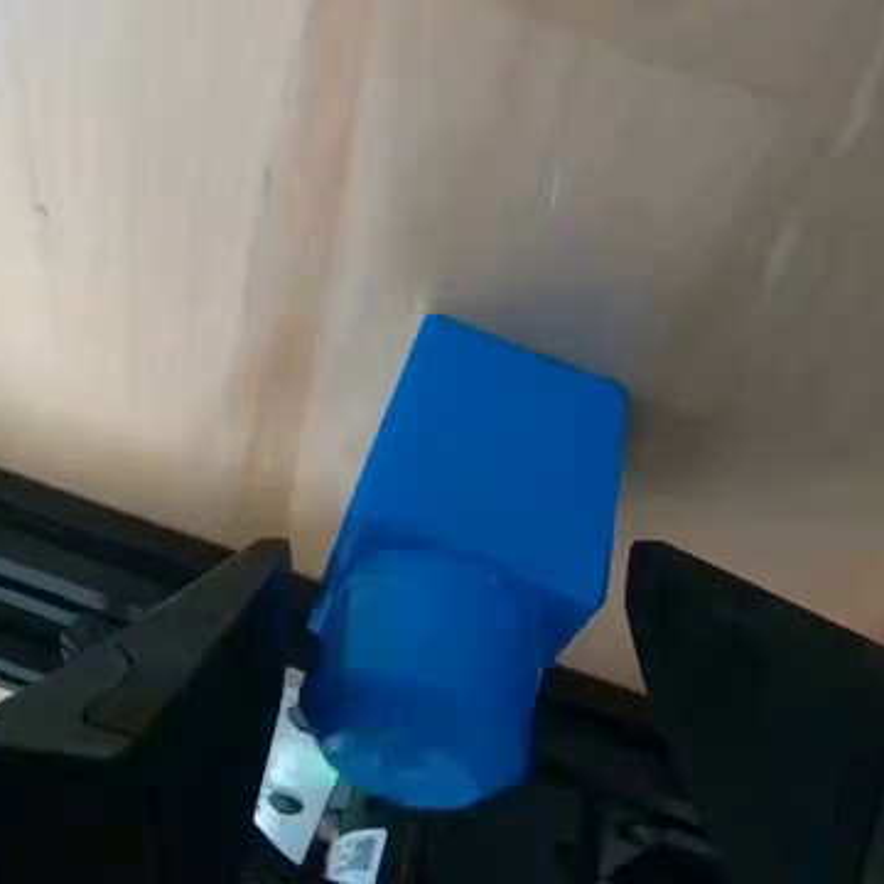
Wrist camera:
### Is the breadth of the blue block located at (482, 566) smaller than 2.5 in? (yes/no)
Yes.

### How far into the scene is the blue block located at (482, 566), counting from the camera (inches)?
3.4 in from the camera.

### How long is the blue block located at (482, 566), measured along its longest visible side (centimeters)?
I make the blue block located at (482, 566) about 6.0 cm.

